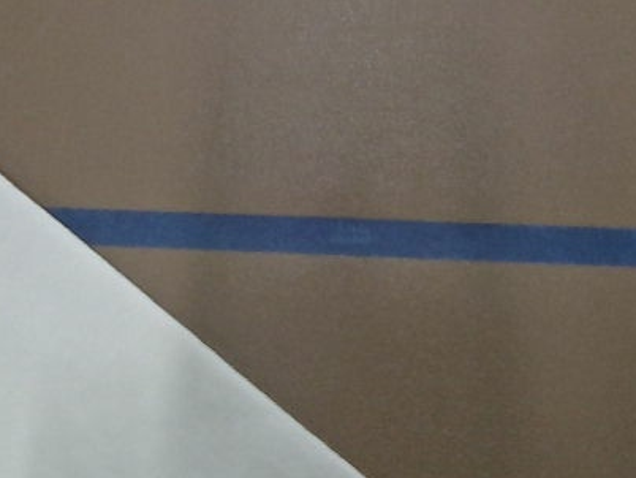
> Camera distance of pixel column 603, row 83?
~7.9 inches
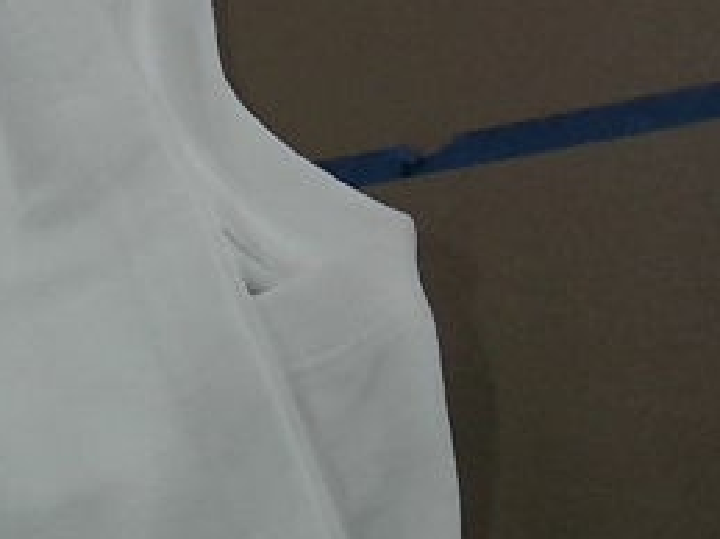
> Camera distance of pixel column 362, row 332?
~11.3 inches
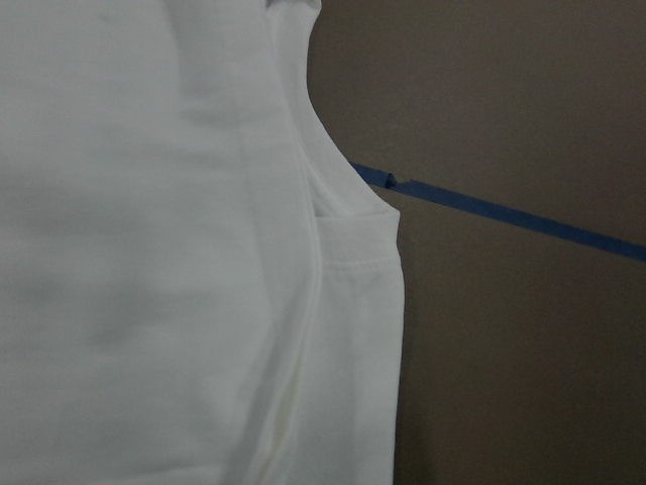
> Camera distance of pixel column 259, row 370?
~6.8 inches
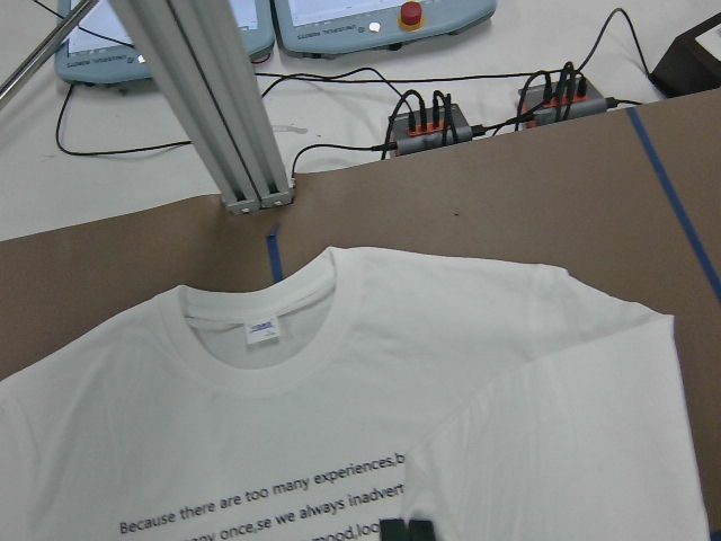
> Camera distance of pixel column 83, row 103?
~28.0 inches
